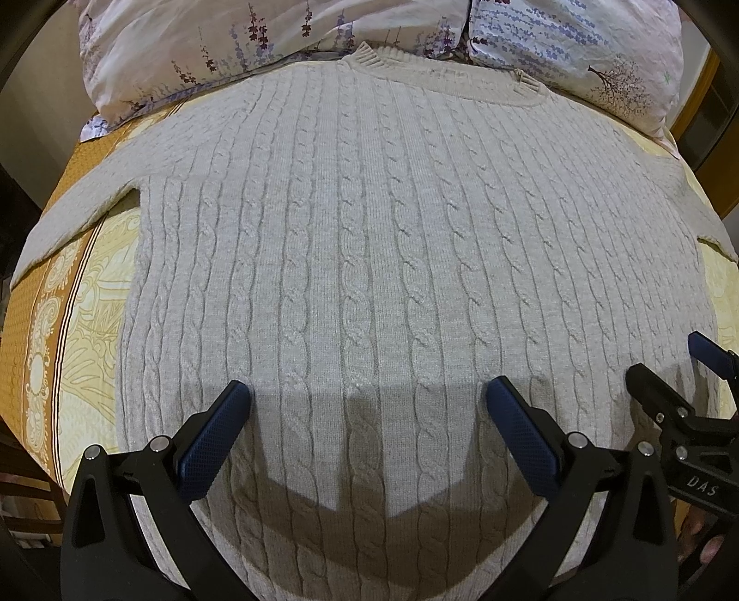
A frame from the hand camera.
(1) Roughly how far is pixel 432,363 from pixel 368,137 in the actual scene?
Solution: Around 14.5 cm.
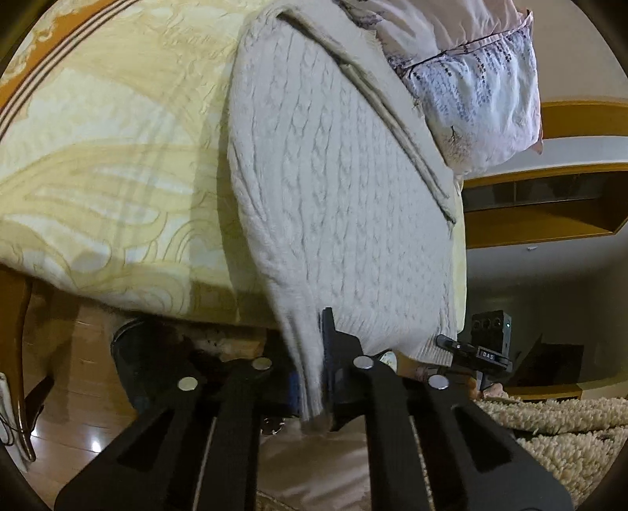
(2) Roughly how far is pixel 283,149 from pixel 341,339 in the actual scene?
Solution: Around 10.2 cm.
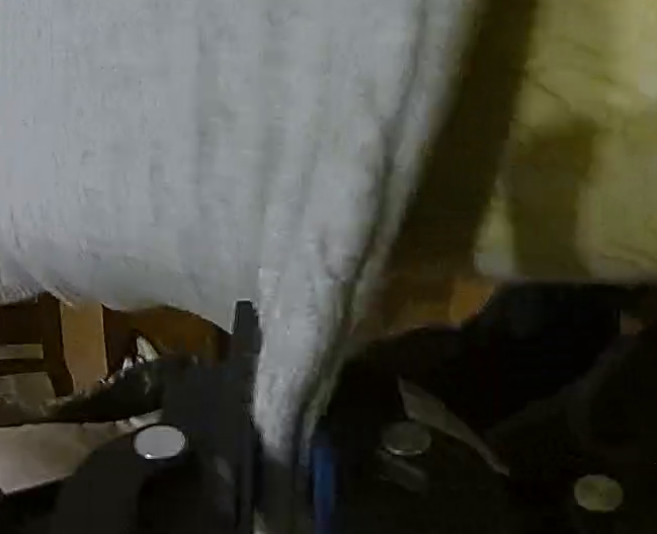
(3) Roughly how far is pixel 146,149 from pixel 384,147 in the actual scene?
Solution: Around 9.6 cm.
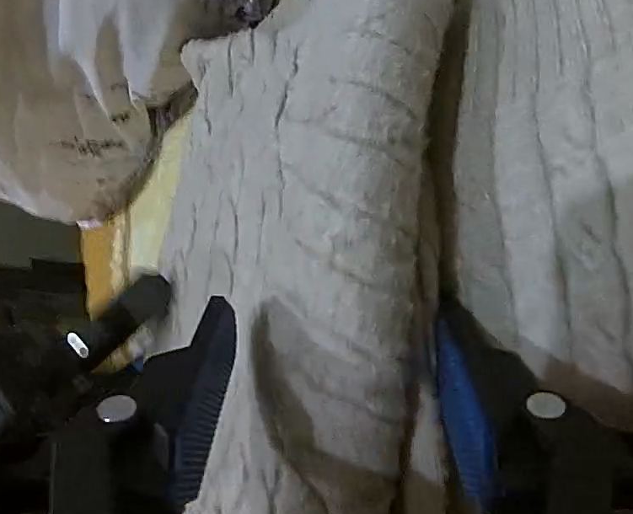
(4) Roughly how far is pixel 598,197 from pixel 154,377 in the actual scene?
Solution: Around 9.1 cm.
